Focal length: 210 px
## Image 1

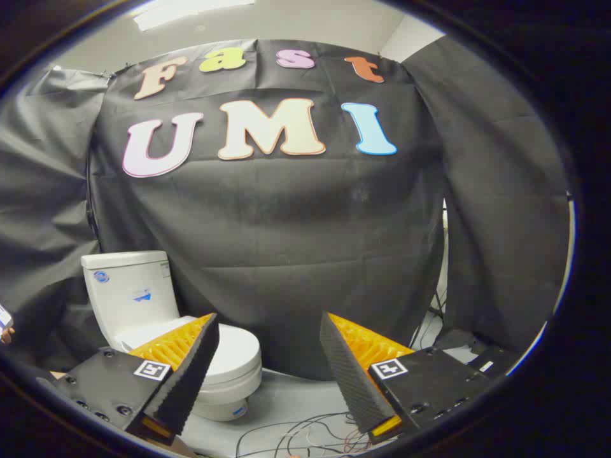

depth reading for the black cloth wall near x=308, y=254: 19.8 inches
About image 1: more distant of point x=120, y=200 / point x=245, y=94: Point x=120, y=200
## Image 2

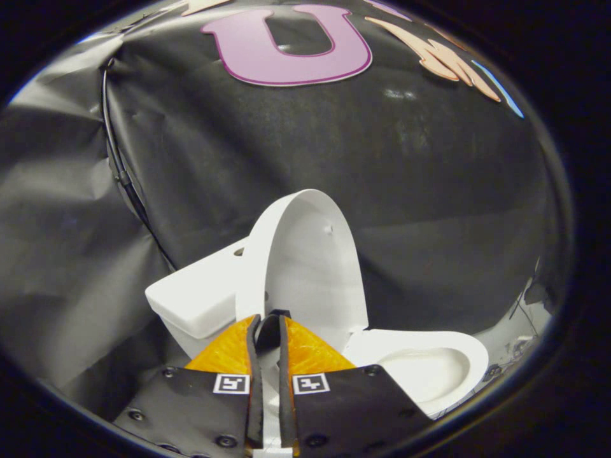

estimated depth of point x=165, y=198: 17.6 inches
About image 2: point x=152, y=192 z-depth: 16.9 inches
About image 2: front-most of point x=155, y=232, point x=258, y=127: Point x=258, y=127
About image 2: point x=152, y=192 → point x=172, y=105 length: 10.6 inches
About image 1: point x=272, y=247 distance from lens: 19.8 inches
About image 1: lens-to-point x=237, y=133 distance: 18.1 inches
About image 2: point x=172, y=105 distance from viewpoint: 13.1 inches
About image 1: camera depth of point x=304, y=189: 18.8 inches
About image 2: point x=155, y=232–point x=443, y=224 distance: 28.4 inches
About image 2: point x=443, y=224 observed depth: 15.2 inches
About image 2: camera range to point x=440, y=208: 14.7 inches
